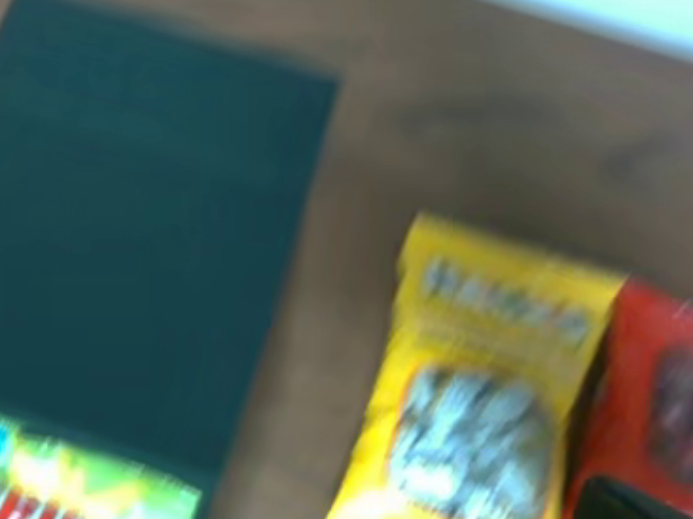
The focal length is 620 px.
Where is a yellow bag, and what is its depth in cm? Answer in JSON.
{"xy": [449, 495], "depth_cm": 29.2}
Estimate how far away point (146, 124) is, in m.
0.35
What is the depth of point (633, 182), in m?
0.36
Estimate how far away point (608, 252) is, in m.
0.35
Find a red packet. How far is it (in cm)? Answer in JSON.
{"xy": [690, 430], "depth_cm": 30.3}
